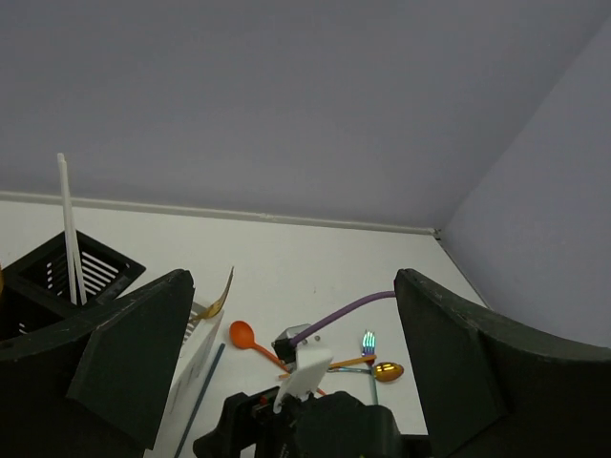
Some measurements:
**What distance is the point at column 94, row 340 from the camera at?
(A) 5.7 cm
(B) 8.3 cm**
B

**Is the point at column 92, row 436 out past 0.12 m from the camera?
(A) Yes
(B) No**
B

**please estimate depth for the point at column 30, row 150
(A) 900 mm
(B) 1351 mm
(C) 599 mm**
C

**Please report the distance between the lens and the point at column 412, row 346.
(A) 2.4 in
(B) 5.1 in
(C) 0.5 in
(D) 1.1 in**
B

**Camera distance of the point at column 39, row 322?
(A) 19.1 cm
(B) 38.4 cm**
B

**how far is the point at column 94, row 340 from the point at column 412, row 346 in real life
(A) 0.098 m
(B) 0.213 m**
A

